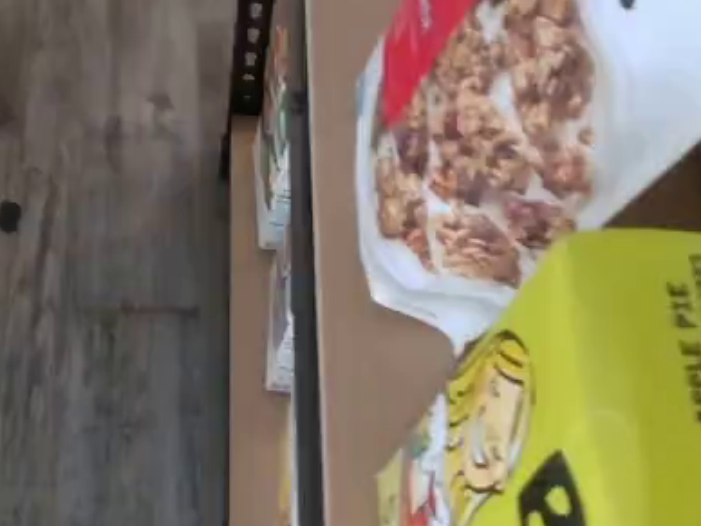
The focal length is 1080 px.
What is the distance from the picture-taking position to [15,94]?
1276 mm

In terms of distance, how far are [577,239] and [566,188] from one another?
0.241 feet

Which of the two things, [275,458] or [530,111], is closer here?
[530,111]

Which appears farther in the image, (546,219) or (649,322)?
(546,219)

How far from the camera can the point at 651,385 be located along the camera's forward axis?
0.644 feet

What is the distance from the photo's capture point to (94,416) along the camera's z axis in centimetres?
109.2

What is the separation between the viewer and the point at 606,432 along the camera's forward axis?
7.57 inches

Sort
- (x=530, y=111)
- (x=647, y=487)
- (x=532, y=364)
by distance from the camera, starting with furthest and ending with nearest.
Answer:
(x=530, y=111) → (x=532, y=364) → (x=647, y=487)

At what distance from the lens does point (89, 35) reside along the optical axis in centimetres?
133.7

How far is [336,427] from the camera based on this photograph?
34.8 centimetres

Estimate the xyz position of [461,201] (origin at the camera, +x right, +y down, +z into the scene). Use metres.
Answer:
(0.032, -0.018, 0.312)

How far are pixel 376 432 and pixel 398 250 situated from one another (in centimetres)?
5.9

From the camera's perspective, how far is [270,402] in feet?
3.464

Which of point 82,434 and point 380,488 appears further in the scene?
point 82,434

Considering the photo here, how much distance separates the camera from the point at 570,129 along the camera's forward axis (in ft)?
0.892

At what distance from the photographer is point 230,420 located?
104.7 centimetres

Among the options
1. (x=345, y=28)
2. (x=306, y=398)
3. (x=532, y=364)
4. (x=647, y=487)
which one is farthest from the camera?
(x=345, y=28)

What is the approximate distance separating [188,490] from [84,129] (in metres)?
0.456

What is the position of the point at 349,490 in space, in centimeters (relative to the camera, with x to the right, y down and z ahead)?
(0.0, 7.1, 33.8)

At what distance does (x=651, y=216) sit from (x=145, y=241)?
86.2cm

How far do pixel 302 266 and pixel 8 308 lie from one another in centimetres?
80.6

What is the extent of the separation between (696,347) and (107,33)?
1.236 m

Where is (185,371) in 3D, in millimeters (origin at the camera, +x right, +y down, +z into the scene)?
(-173, 113, 1131)
